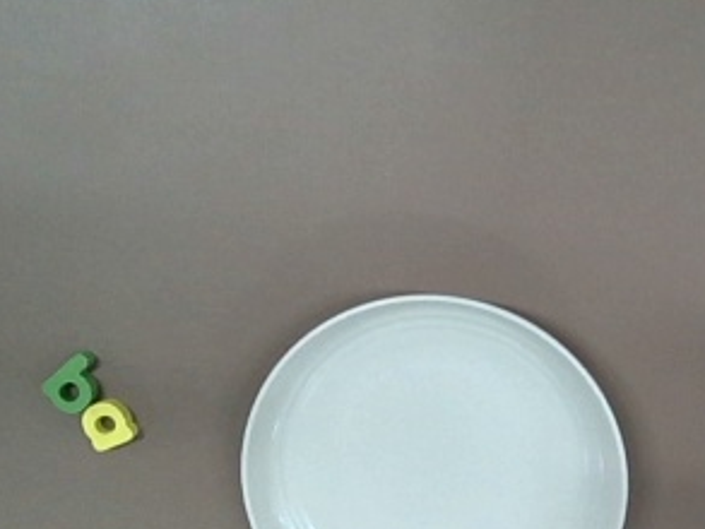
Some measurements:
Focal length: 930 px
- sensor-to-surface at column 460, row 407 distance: 478 mm
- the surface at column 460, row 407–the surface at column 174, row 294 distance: 161 mm
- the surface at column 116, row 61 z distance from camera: 503 mm
